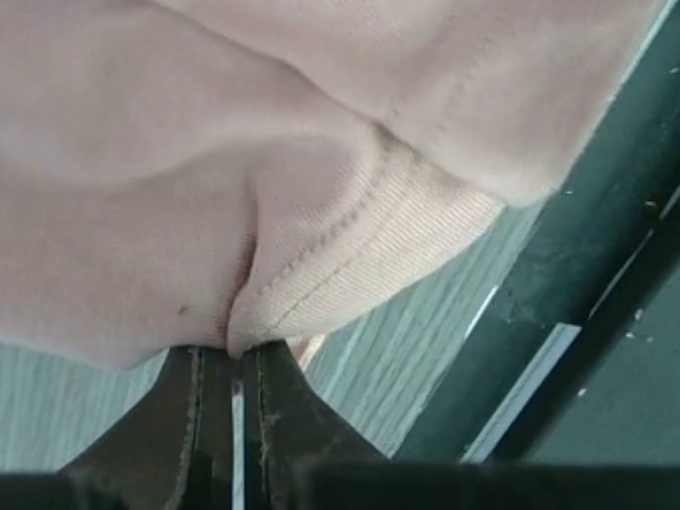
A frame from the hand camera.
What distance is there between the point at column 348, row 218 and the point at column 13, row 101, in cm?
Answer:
6.1 cm
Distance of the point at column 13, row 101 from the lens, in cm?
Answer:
13.1 cm
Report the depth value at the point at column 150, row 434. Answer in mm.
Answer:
88 mm
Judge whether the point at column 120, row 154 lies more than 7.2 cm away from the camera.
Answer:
yes
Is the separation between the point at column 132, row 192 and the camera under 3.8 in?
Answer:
no
